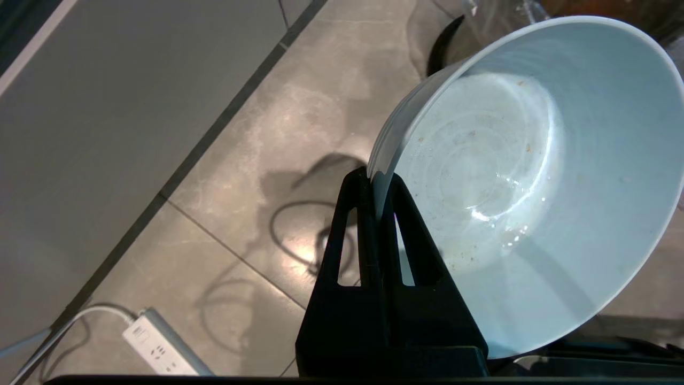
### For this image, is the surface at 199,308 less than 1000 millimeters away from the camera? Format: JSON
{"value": true}

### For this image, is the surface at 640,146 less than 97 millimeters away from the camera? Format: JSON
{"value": false}

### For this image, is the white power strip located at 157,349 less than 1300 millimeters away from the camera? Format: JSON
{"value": true}

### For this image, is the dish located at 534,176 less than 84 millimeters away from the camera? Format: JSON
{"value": false}

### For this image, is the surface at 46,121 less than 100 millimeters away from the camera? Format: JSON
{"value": false}

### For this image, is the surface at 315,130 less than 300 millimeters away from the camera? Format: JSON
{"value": false}

